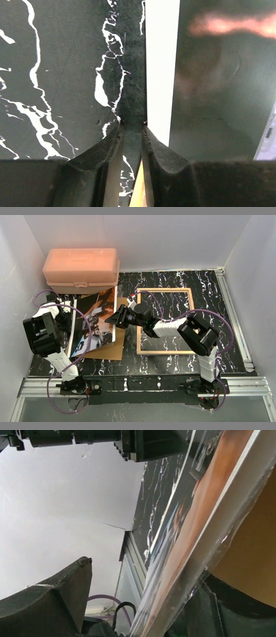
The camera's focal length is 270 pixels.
Need depth of the surface at (47,609) from the camera.
1) 0.040 metres
2) 0.084 metres
2
From the camera, how far is the surface at (61,504)?
1) 0.572 metres
2) 0.389 metres
1
How far does the surface at (196,444) lie from the point of view of this shot?
1) 0.726 metres
2) 0.162 metres
3) 0.077 metres
4) 0.343 metres
4
